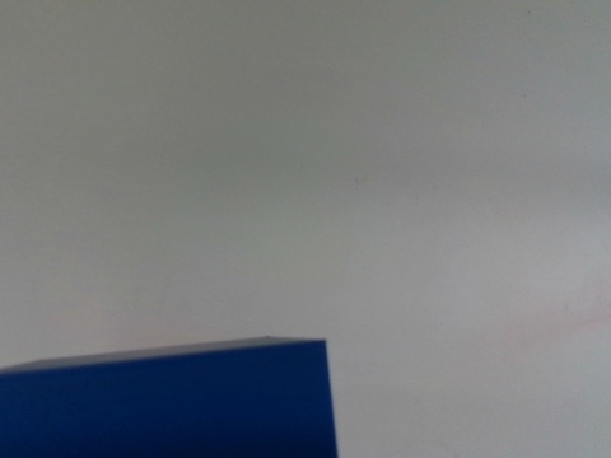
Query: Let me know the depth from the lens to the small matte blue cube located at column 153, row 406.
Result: It's roughly 0.116 meters from the lens.
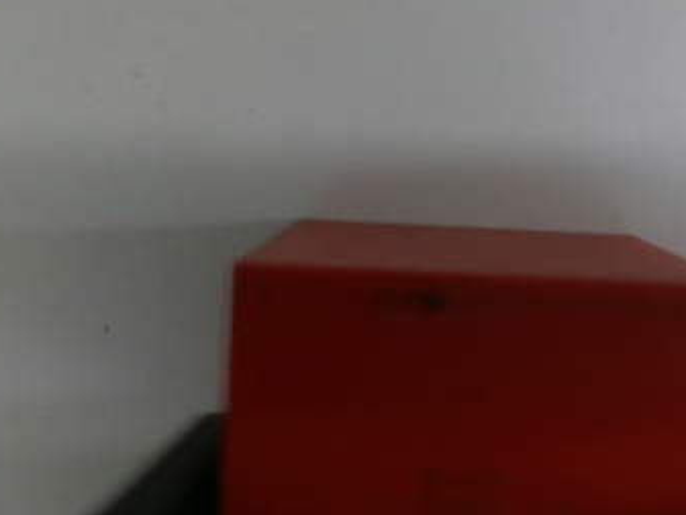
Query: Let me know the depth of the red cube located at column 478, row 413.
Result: It's roughly 0.095 meters from the lens.
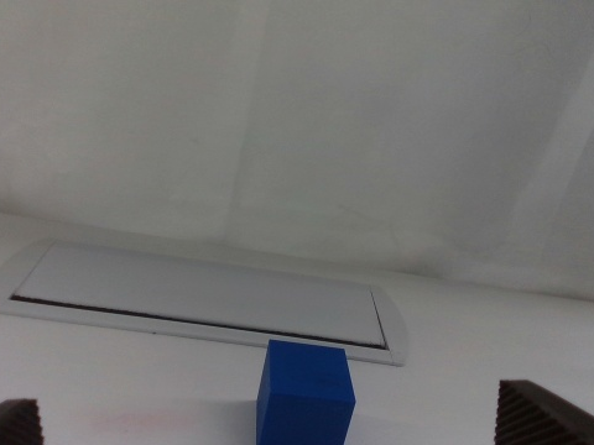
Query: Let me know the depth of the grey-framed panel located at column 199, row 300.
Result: It's roughly 0.466 meters from the lens.
